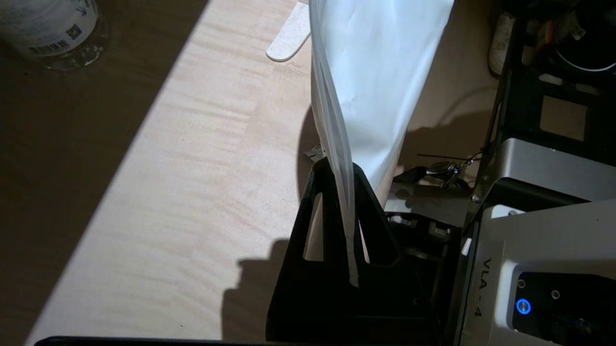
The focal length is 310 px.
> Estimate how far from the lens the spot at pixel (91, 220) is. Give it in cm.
22.7 cm
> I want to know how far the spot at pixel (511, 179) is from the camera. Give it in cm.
36.3 cm
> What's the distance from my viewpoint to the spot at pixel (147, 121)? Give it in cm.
24.9 cm
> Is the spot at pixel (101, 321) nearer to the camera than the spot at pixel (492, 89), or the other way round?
The spot at pixel (101, 321)
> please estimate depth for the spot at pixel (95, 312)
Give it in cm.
21.2 cm
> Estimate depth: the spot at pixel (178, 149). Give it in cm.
24.5 cm
